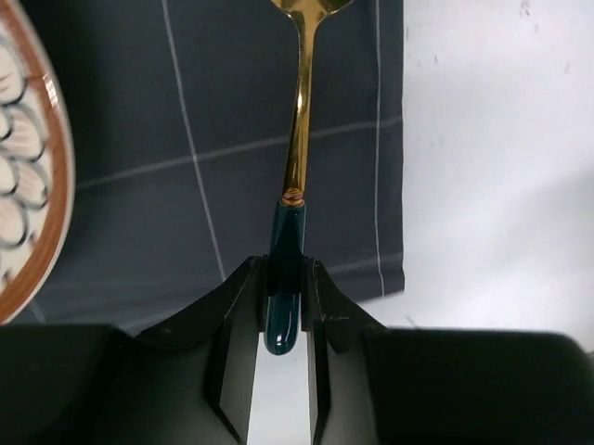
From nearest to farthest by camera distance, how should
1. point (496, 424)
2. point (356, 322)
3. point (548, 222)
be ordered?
point (496, 424) < point (356, 322) < point (548, 222)

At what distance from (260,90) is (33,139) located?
9.5 centimetres

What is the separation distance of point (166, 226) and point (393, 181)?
130 millimetres

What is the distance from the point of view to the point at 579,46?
0.705ft

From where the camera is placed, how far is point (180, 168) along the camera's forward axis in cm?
17.9

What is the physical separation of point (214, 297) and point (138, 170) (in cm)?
10.2

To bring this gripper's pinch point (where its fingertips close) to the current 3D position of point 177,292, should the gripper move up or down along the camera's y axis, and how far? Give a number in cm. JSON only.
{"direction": "down", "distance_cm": 2.2}

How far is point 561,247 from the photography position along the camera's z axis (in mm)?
290

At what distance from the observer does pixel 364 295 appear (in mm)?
242

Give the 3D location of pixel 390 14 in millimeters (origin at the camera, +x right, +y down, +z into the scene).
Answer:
(44, -100, 170)

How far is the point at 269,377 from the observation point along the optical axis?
0.26 metres

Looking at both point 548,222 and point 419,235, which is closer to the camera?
point 419,235

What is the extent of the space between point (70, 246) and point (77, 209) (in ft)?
0.07

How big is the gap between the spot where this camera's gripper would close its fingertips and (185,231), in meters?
0.07

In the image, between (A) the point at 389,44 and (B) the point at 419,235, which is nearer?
(A) the point at 389,44

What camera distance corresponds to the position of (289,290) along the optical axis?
14.2 cm

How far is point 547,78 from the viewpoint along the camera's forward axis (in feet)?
0.71

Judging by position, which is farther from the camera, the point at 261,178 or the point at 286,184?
the point at 261,178

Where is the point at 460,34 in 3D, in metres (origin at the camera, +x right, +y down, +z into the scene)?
(0.087, -0.102, 0.191)

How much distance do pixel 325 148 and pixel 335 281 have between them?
0.09 meters

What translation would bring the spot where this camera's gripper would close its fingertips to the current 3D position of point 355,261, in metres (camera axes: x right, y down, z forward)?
(0.043, 0.006, 0.081)

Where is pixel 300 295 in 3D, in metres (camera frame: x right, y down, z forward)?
(0.001, 0.027, 0.143)

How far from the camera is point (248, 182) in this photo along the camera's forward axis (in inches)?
7.52

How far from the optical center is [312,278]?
118 mm

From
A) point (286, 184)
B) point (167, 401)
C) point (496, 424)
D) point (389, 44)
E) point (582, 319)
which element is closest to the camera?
point (496, 424)

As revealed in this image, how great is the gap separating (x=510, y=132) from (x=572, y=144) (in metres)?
0.06

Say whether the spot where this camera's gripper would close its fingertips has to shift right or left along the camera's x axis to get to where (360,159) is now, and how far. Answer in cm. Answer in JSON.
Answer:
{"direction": "right", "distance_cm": 4.1}
